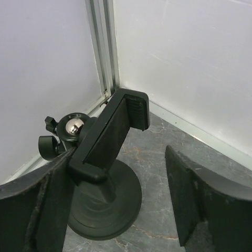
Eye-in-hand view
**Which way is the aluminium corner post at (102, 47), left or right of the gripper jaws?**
I'd say left.

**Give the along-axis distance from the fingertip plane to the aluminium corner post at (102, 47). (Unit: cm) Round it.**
About 25 centimetres along the axis.

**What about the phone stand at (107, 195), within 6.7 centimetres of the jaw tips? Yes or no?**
Yes

